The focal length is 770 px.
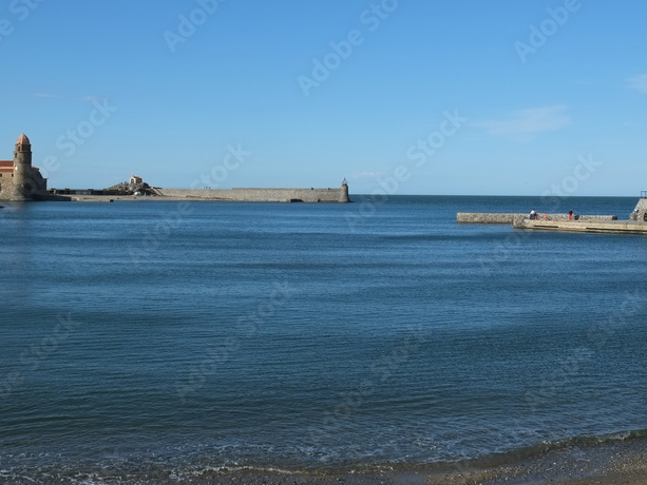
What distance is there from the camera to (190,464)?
10.6 m

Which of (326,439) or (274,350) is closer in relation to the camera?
(326,439)

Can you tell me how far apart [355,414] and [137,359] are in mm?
5880

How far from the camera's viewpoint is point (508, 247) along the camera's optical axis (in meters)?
54.2

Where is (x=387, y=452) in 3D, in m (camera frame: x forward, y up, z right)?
(11.21, -3.00, 0.91)

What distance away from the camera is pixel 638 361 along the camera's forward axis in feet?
57.4

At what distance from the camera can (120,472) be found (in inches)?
403

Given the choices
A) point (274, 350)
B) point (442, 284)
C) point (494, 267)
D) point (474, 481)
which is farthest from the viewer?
point (494, 267)

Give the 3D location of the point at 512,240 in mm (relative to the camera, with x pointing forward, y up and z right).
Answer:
(60997, 148, 14707)

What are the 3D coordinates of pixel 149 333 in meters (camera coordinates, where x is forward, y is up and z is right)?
(19.64, -2.34, -4.46)

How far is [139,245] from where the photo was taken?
5280 cm

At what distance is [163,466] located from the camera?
10.5 metres

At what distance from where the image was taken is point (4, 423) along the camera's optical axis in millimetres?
12099

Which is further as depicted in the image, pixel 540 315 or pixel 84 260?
pixel 84 260

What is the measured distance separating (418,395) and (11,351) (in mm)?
9303

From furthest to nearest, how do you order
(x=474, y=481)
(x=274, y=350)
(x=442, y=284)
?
(x=442, y=284), (x=274, y=350), (x=474, y=481)

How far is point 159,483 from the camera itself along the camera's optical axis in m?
9.89

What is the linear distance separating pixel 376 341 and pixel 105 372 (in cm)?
692

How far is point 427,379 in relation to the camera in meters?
15.3

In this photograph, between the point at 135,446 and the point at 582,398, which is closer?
the point at 135,446

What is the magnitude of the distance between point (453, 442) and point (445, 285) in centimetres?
2007

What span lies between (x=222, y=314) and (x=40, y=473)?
1296 centimetres

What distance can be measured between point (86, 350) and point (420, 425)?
8541 millimetres
